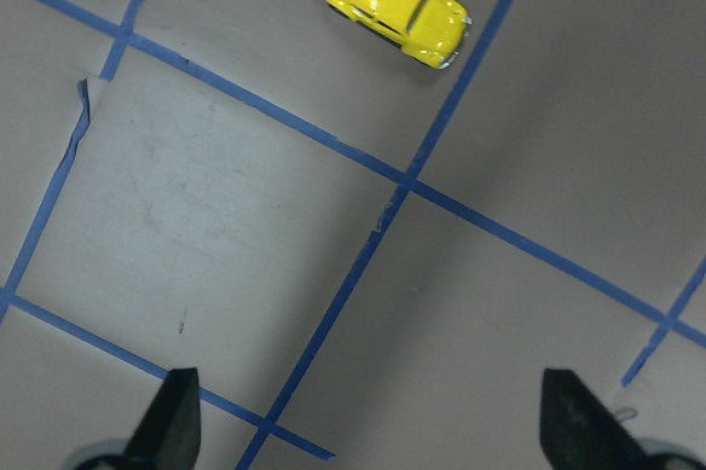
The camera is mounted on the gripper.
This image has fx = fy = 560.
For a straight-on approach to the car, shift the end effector 3.6 cm to the right and 15.3 cm up.
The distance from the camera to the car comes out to 37.7 cm.
